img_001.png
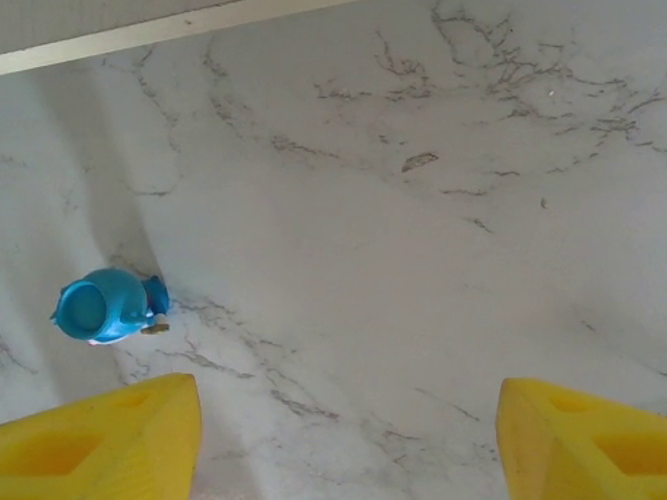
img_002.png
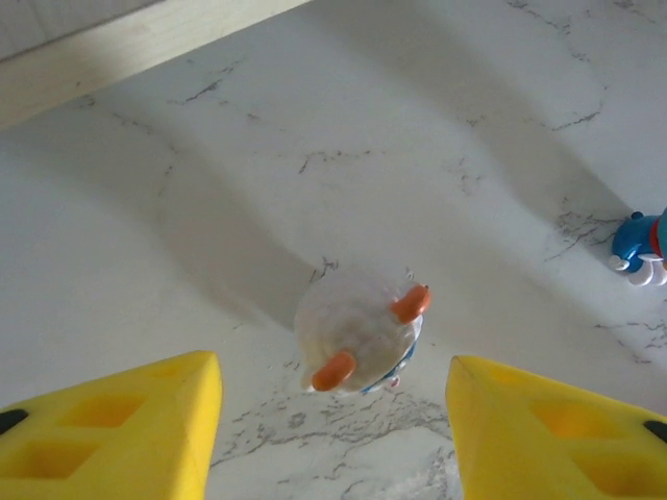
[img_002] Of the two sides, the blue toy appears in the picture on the right.
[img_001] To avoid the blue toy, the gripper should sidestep right.
